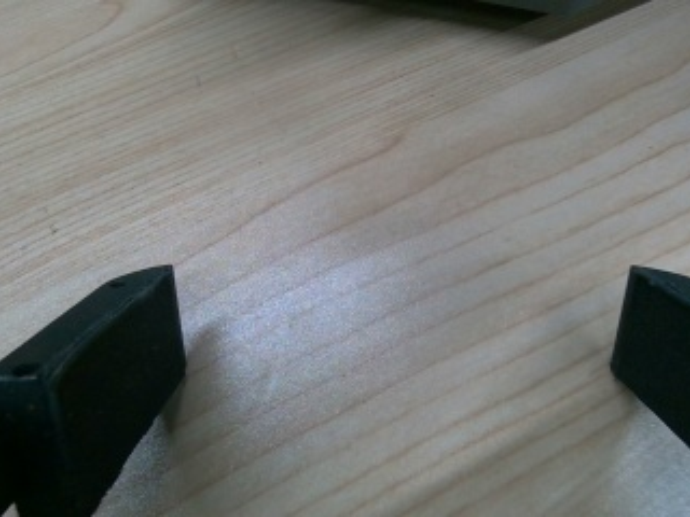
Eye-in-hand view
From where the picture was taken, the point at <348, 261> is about 13.9 centimetres away.
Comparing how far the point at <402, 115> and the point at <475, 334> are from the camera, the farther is the point at <402, 115>.
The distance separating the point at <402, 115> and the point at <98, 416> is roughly 13.3 centimetres.
